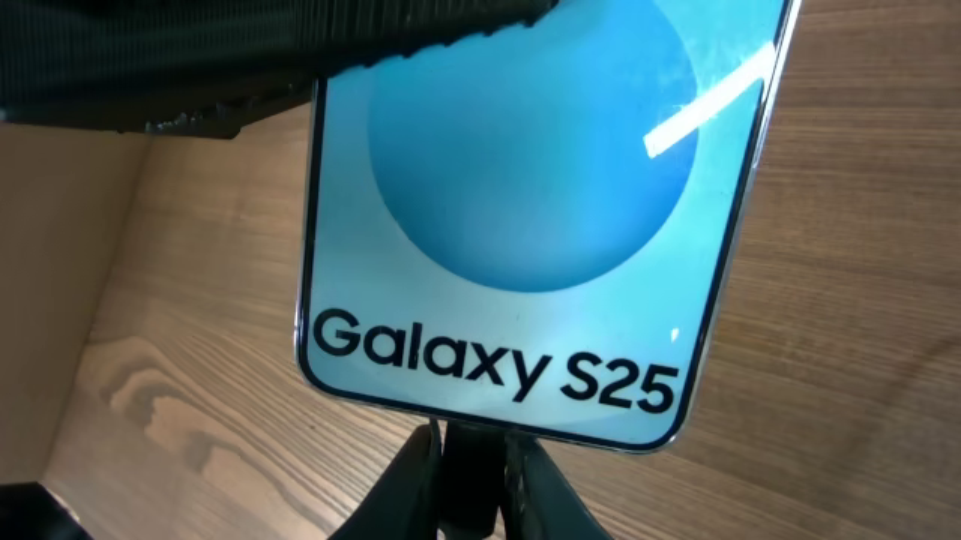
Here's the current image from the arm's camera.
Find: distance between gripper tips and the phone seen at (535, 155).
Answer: 56 mm.
